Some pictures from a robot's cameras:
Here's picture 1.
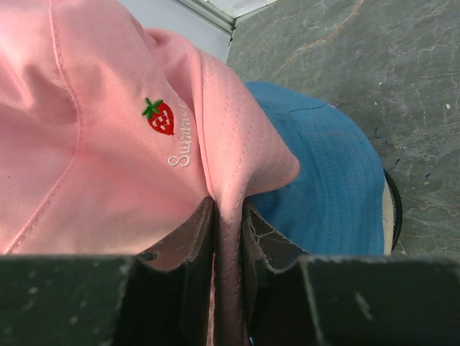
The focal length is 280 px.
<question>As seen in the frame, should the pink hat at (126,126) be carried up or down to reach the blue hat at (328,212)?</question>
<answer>down</answer>
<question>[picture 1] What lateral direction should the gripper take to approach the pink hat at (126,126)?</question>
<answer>left</answer>
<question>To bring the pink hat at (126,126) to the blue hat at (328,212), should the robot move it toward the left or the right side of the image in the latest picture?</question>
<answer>right</answer>
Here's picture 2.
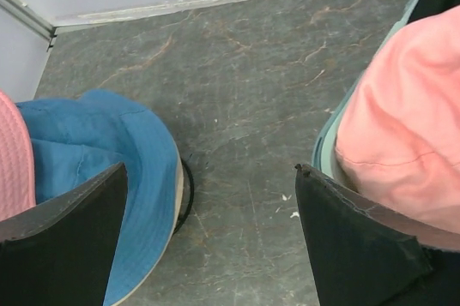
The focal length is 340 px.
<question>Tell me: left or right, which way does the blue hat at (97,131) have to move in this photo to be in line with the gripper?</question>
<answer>right</answer>
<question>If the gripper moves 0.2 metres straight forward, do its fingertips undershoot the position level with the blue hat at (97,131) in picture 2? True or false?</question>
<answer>false</answer>
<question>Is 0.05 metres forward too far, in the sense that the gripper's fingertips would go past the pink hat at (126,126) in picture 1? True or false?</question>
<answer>true</answer>
